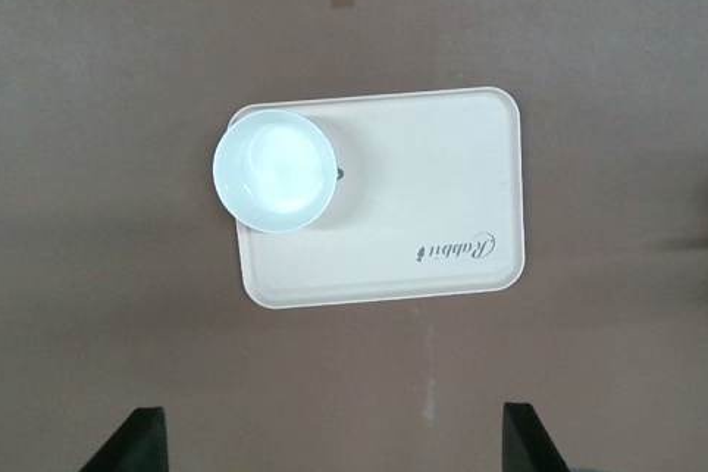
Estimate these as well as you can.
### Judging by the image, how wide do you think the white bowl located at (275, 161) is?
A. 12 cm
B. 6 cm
A.

